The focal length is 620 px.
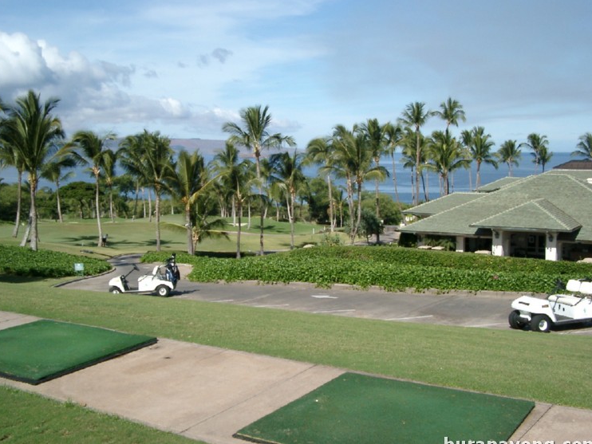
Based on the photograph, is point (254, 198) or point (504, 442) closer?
point (504, 442)

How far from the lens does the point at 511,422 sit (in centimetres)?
700

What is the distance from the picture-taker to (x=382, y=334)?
12467 millimetres

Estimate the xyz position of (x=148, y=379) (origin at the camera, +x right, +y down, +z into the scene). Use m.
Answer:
(-2.08, 2.23, 8.78)

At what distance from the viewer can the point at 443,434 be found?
6.57 metres

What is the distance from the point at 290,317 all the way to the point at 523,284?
12293mm

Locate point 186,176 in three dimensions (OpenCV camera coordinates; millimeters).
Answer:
(-5986, -2481, 33937)

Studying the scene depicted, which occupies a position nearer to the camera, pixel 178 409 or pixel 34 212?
pixel 178 409

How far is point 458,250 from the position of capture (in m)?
36.4

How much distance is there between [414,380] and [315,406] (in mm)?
1666

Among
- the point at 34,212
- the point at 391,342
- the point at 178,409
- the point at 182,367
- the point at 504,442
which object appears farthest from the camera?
the point at 34,212

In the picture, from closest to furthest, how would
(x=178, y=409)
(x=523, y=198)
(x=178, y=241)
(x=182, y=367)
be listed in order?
(x=178, y=409) → (x=182, y=367) → (x=523, y=198) → (x=178, y=241)

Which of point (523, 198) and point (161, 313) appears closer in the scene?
point (161, 313)

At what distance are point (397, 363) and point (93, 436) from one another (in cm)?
474

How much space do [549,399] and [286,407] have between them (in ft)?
10.9

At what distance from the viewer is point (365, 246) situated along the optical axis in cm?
3436

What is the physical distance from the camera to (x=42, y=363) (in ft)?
29.0

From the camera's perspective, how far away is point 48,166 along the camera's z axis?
110 ft

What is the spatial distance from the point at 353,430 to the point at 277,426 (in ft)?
2.92

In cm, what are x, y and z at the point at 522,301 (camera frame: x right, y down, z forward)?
(593, 208, 1621)

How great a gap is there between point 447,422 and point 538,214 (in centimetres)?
2862

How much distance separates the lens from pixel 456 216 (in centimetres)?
3804

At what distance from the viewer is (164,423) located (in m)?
7.22
